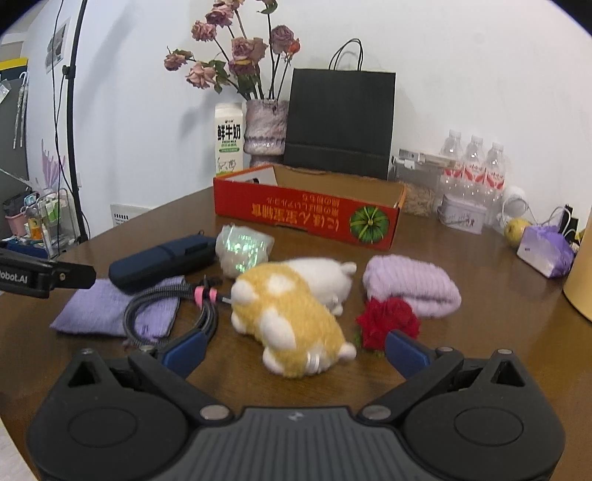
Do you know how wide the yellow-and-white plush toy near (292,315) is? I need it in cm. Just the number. 4.8
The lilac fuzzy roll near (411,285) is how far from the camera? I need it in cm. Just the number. 24.6
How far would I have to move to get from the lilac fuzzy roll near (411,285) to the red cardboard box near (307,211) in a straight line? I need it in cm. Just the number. 22.2
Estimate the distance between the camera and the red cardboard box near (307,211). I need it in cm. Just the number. 42.0
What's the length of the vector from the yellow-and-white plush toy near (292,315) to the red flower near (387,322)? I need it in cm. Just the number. 8.1
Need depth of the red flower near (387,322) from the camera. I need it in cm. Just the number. 20.7
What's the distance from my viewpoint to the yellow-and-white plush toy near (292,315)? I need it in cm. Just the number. 17.7
